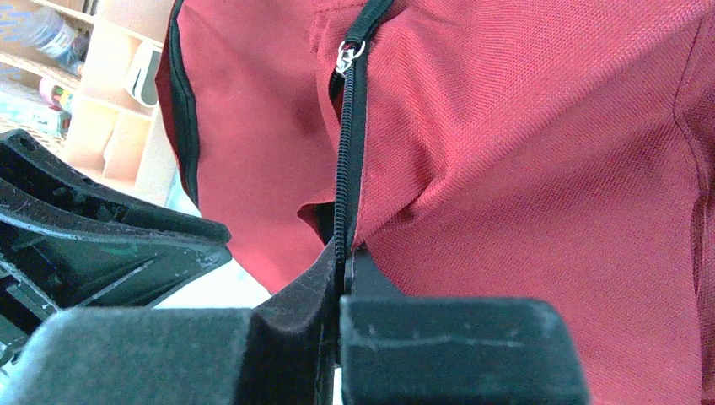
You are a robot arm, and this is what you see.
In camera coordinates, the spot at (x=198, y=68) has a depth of 288 mm.
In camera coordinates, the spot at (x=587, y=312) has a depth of 171 mm.
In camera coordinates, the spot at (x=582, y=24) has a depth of 132 mm.
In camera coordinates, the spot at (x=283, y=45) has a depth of 269 mm.
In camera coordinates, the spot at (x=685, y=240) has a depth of 164 mm.
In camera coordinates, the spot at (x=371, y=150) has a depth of 154 mm.
